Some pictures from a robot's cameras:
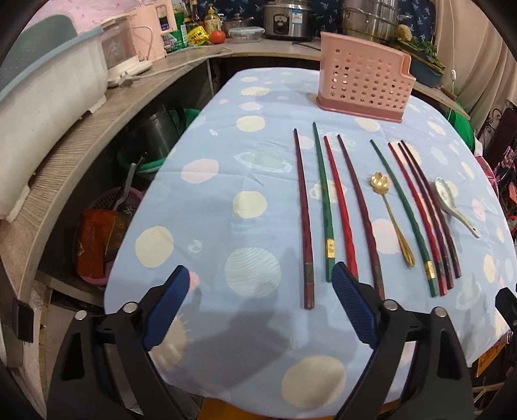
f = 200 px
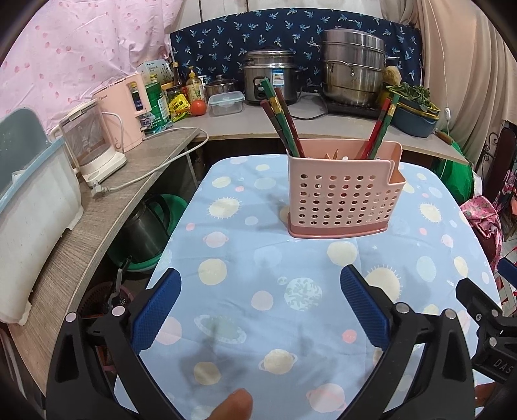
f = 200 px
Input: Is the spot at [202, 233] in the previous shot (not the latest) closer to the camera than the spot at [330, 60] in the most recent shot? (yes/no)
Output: Yes
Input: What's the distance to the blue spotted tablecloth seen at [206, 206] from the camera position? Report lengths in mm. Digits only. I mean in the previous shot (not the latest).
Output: 206
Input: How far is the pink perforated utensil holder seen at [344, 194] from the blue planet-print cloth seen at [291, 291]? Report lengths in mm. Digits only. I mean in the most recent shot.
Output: 154
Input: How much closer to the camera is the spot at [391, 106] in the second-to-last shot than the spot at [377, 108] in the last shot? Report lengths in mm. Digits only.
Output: 355
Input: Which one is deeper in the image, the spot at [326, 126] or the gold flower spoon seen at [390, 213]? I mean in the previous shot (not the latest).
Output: spot at [326, 126]
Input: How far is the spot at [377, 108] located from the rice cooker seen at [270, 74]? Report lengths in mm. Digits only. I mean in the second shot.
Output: 467
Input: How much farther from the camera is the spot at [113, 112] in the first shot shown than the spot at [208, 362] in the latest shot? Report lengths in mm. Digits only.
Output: 53
